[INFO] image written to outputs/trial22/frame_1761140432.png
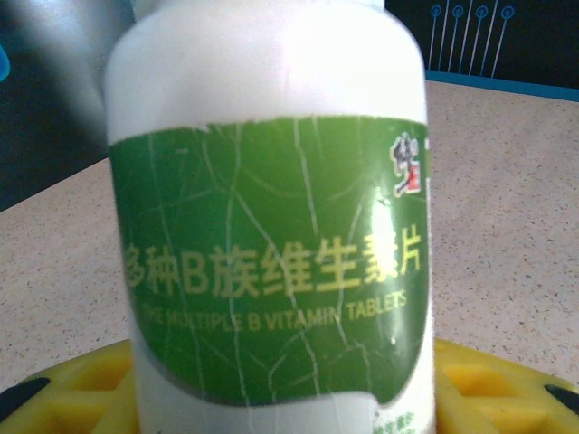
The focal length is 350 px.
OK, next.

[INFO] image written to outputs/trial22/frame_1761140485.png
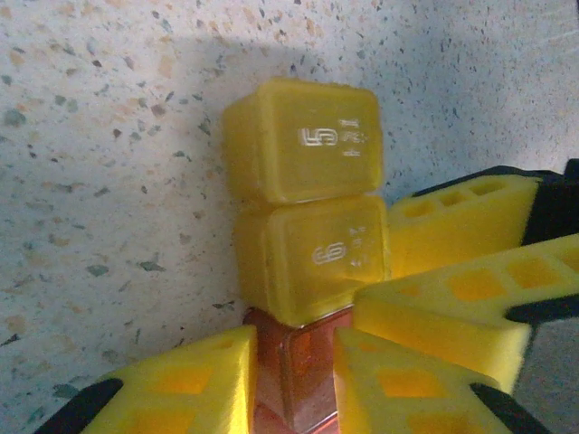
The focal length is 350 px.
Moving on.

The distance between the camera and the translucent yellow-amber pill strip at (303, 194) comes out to 8 cm.
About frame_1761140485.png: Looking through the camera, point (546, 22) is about 26 cm away.
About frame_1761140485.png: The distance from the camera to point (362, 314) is 9 cm.
